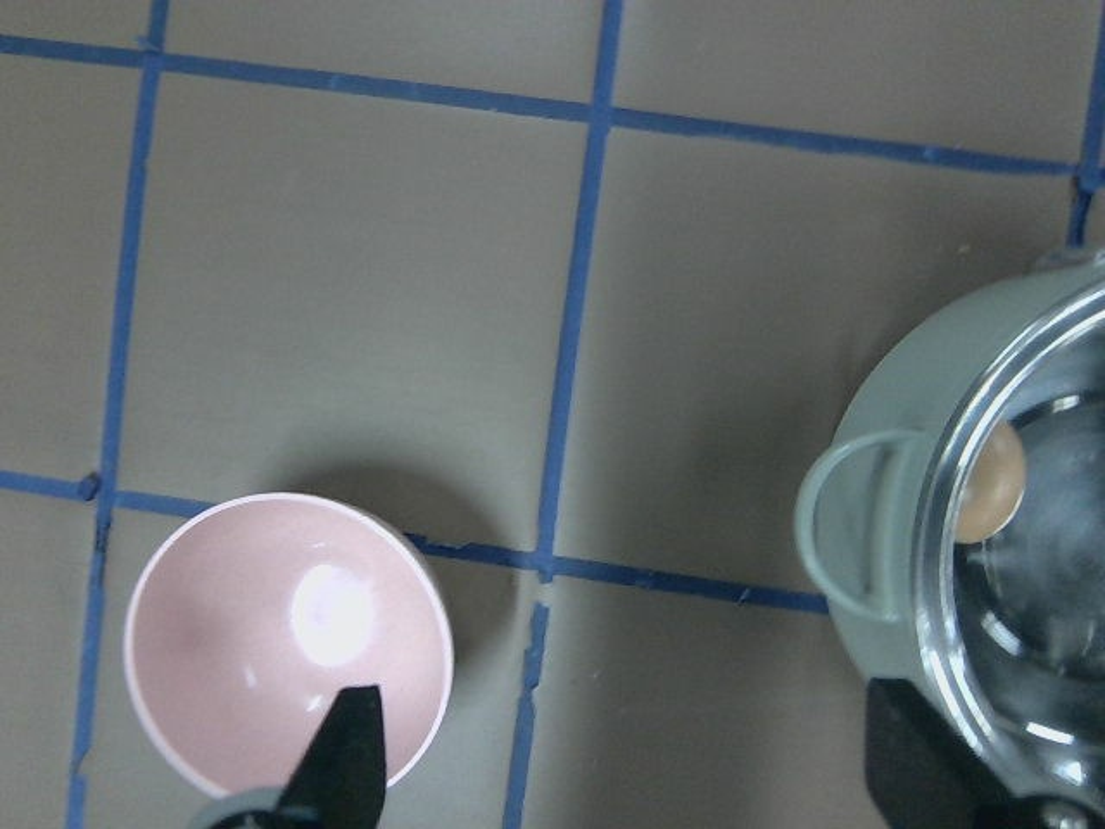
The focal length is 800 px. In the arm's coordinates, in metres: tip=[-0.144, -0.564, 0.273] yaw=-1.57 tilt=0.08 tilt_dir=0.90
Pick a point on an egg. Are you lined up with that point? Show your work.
Egg: at (988, 505)
Spot straight below the gripper: (613, 495)
Gap right in the image ≈ 0.164 m
Gap up in the image ≈ 0.007 m
Image right, in the arm's axes = (cos(yaw), sin(yaw)) = (cos(-1.57), sin(-1.57)) = (0.001, -1.000)
Image up, in the arm's axes = (-sin(yaw), cos(yaw)) = (1.000, 0.001)
Move = gap right × image right + gap up × image up = 0.164 × (0.001, -1.000) + 0.007 × (1.000, 0.001) = (0.007, -0.164) m
Target = tip + move = (-0.144, -0.564) + (0.007, -0.164) = (-0.137, -0.728) m
Distance to move = √(0.007² + (-0.164)²) = 0.164 m
Lined up (within 0.02 m)? 0.164 ≥ 0.02, so no
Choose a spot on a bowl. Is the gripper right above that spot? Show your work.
Bowl: at (282, 600)
Spot straight below the gripper: (613, 495)
Gap right in the image ≈ -0.175 m
Gap up in the image ≈ -0.052 m
Image right, in the arm's axes = (cos(yaw), sin(yaw)) = (cos(-1.57), sin(-1.57)) = (0.001, -1.000)
Image up, in the arm's axes = (-sin(yaw), cos(yaw)) = (1.000, 0.001)
Move = gap right × image right + gap up × image up = -0.175 × (0.001, -1.000) + (-0.052) × (1.000, 0.001) = (-0.052, 0.175) m
Target = tip + move = (-0.144, -0.564) + (-0.052, 0.175) = (-0.196, -0.389) m
Distance to move = √((-0.052)² + 0.175²) = 0.183 m
Lined up (within 0.02 m)? 0.183 ≥ 0.02, so no
